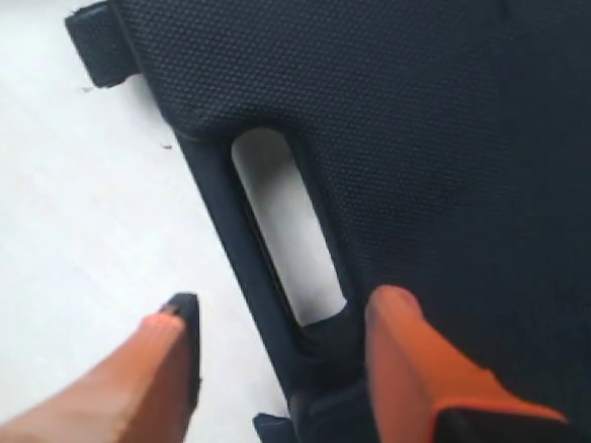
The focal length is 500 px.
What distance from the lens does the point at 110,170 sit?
0.702 ft

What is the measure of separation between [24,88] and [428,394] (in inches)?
7.75

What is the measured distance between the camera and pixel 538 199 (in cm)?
16.0

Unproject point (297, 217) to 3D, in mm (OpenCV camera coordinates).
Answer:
(1, -2, 221)

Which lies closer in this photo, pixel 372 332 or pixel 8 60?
pixel 372 332

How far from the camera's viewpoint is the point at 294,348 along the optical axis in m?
0.172

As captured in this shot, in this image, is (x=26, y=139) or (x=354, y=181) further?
(x=26, y=139)

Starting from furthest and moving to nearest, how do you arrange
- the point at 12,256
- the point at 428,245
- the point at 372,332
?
1. the point at 12,256
2. the point at 428,245
3. the point at 372,332

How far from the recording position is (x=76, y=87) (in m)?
0.203

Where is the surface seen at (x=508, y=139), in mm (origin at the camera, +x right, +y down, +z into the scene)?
(65, -25, 153)

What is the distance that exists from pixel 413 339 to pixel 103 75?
0.123 m

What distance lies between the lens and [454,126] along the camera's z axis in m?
0.150

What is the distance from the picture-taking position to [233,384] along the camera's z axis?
24.9cm

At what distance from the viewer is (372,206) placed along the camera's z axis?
152 mm

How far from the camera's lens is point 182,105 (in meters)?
0.139

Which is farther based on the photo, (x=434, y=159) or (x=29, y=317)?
(x=29, y=317)

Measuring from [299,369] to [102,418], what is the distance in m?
0.111

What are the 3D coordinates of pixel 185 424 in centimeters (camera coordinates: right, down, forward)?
(-2.3, 4.2, 10.6)

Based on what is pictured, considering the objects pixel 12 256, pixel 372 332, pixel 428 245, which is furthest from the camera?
pixel 12 256

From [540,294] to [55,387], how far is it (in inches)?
8.61

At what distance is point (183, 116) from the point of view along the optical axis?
0.140 meters

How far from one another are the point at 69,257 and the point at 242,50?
0.459 ft

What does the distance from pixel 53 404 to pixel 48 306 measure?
0.180 m
